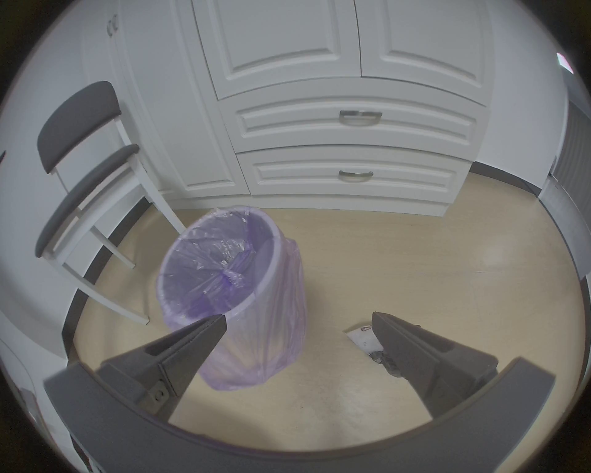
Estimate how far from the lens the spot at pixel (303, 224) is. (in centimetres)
59.7 centimetres.
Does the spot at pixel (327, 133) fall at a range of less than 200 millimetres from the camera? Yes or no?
No.
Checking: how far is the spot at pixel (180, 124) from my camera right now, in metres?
0.417 metres.
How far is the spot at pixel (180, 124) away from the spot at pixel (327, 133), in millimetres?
510 millimetres.
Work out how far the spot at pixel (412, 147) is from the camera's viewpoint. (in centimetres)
35.5 centimetres.
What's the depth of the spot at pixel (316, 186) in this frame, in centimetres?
54.7 centimetres.
